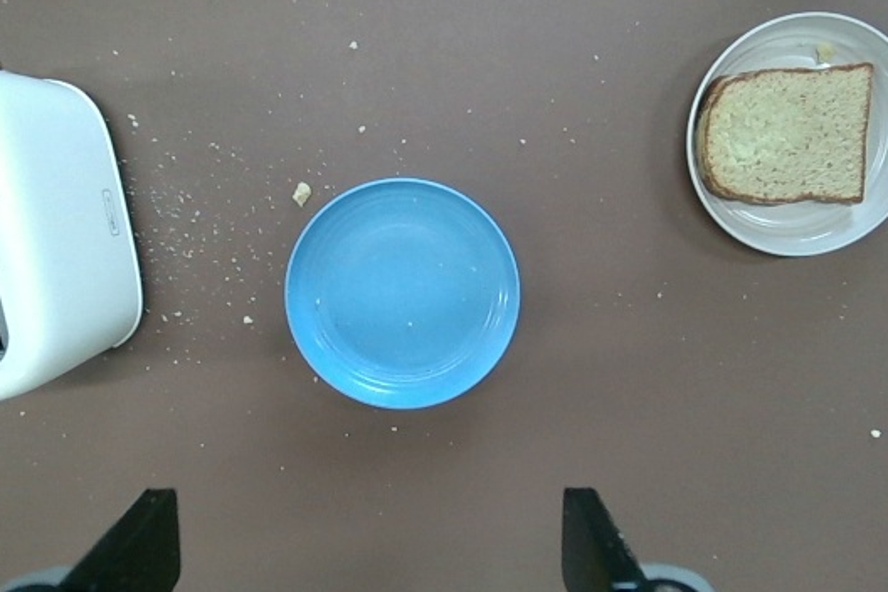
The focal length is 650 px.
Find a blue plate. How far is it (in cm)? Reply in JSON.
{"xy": [402, 286], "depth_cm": 56.5}
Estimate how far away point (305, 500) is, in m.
0.598
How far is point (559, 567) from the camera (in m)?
0.607
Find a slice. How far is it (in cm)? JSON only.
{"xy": [781, 132], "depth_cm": 53.1}
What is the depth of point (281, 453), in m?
0.592
